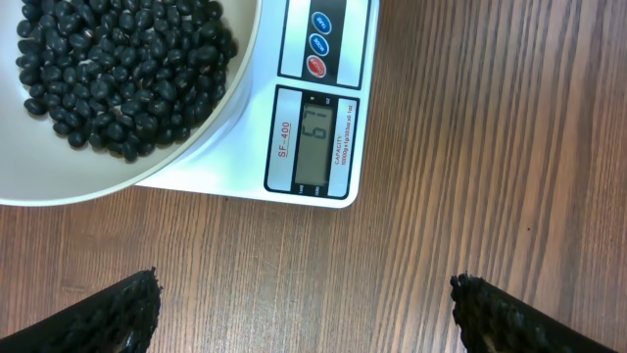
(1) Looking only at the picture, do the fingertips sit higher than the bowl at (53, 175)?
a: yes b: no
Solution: b
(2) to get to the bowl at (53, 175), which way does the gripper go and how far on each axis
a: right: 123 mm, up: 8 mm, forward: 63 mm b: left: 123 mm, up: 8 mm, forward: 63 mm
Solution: b
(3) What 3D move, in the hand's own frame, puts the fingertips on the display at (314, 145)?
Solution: Right: 1 mm, up: 0 mm, forward: 122 mm.
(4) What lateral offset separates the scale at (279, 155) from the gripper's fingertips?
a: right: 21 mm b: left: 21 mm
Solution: b
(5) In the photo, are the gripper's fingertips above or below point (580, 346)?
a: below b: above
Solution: b
